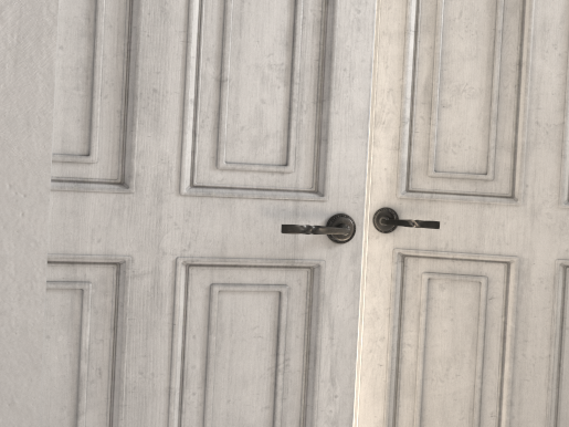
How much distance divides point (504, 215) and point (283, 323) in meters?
0.79

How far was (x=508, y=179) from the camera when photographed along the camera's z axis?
2.92m

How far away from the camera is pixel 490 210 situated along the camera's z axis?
2915 millimetres

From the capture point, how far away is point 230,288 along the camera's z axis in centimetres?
254

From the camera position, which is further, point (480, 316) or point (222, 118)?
point (480, 316)

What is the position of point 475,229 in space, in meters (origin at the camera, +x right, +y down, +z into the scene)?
(0.58, 0.05, 2.93)

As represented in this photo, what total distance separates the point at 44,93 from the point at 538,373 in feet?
5.32

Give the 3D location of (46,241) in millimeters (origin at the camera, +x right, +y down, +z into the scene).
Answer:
(-564, 66, 2424)

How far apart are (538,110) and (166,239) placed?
1177mm

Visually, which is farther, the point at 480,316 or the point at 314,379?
the point at 480,316

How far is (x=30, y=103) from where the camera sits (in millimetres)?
2393

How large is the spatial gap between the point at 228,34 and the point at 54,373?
939 mm

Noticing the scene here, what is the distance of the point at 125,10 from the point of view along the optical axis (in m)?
2.45

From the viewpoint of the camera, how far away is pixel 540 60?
286 centimetres

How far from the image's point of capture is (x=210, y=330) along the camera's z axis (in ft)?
8.34

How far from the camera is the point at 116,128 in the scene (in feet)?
8.11

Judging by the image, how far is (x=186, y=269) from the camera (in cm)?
253

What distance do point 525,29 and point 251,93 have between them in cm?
91

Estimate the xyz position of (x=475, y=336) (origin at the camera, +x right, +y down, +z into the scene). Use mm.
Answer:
(584, 378, 2967)

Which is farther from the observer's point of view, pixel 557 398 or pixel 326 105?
pixel 557 398

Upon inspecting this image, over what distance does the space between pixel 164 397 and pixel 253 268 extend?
390 millimetres
